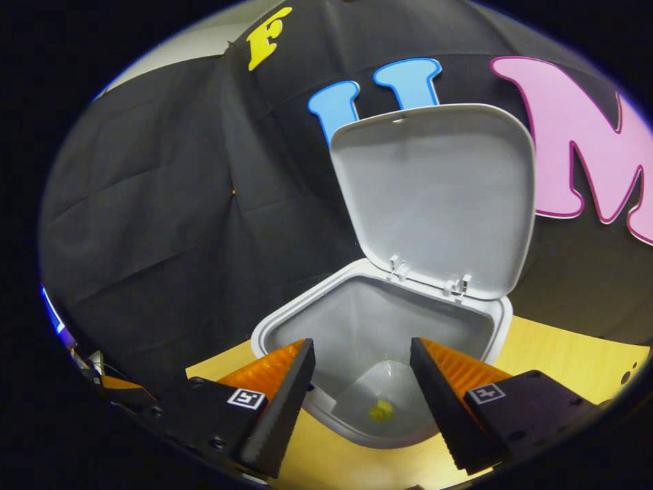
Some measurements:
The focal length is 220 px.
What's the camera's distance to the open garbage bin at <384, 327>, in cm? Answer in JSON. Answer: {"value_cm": 32.6}
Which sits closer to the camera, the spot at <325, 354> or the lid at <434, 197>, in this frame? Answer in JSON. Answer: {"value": "lid at <434, 197>"}
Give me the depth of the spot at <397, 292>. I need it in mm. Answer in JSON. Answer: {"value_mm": 273}
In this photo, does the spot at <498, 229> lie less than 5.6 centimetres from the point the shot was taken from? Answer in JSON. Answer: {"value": false}
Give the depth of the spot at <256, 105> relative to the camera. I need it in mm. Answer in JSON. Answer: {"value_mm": 447}
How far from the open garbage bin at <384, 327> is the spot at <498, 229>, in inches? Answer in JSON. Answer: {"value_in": 10.3}
